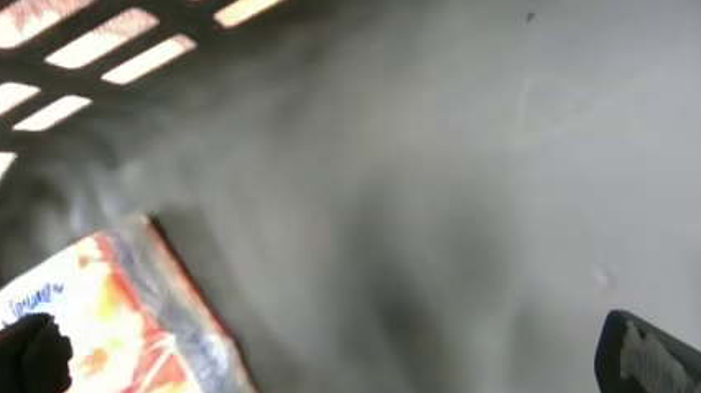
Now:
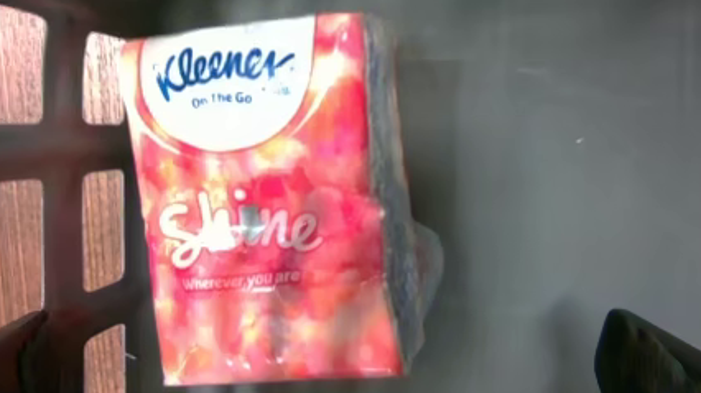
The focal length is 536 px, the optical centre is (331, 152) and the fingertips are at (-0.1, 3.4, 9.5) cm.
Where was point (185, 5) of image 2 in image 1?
[12, 254]
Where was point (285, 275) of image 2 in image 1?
out of view
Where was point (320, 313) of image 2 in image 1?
out of view
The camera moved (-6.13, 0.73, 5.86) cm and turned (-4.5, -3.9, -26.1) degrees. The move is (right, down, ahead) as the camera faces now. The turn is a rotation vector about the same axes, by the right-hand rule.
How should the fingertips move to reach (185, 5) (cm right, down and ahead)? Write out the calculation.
Same point in image 1: (12, 254)
Lens distortion: small
Without the rotation = (12, 254) rotated by (4.5, 3.9, 26.1) degrees = (56, 73)
Disparity in x = 56 - 185 = -129 px
Pixels from centre = 56 - 331 = -275 px
Depth = (focal length * move right - pixels from centre * move ahead) / disparity = (536 * (-6.13) - (-275) * 5.86) / (-129) = (-3285.68 - (-1611.5)) / (-129) = -1674.18 / (-129) = 13.0 cm
Right of the camera = (x - centre x) * depth / focal length = (185 - 331) * 13.0 / 536 = -3.5 cm
Down from the camera = (y - centre y) * depth / focal length = (5 - 152) * 13.0 / 536 = -3.6 cm
Offset = (right, down, depth) - fingertips = (-3.5, -3.6, 13.0) - (-0.1, 3.4, 9.5) = (-3.4, -7.0, 3.5) cm
Between the fingers? no
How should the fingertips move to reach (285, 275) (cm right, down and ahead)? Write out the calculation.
Same point in image 1: out of view, so can't triangulate
Depth by eye ~ 9.8 cm
Right of the camera = (x - centre x) * depth / focal length = (285 - 331) * 9.8 / 536 = -0.8 cm
Down from the camera = (y - centre y) * depth / focal length = (275 - 152) * 9.8 / 536 = 2.2 cm
Offset = (right, down, depth) - fingertips = (-0.8, 2.2, 9.8) - (-0.1, 3.4, 9.5) = (-0.7, -1.2, 0.3) cm
Between the fingers? maybe
